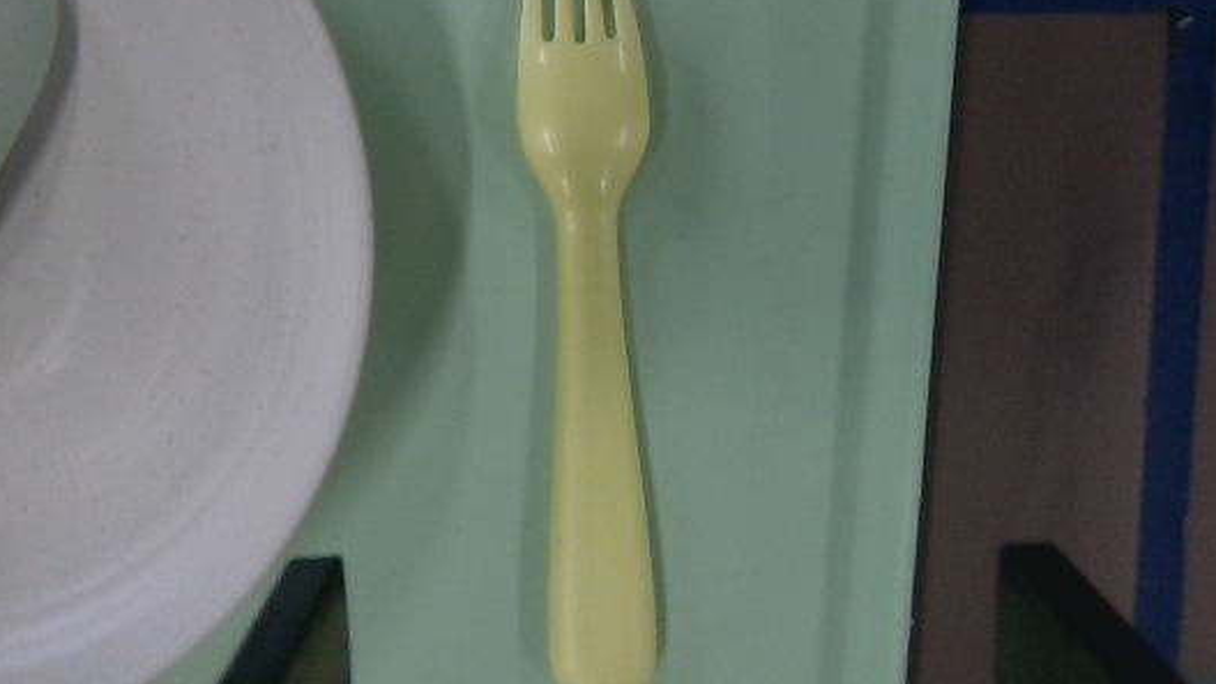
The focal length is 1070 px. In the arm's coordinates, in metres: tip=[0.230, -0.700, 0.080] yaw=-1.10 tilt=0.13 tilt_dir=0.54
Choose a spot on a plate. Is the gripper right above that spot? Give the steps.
Plate: at (153, 360)
Spot straight below the gripper: (647, 468)
Error right in the image ≈ -0.109 m
Error up in the image ≈ 0.024 m
Image right, in the arm's axes = (cos(yaw), sin(yaw)) = (cos(-1.10), sin(-1.10)) = (0.454, -0.891)
Image up, in the arm's axes = (-sin(yaw), cos(yaw)) = (0.891, 0.454)
Move = error right · image right + error up · image up = -0.109 · (0.454, -0.891) + 0.024 · (0.891, 0.454) = (-0.028, 0.108) m
Target = tip + move = (0.230, -0.700) + (-0.028, 0.108) = (0.202, -0.592) m
Distance to move = √((-0.028)² + 0.108²) = 0.112 m
Lined up (within 0.02 m)? 0.112 ≥ 0.02, so no
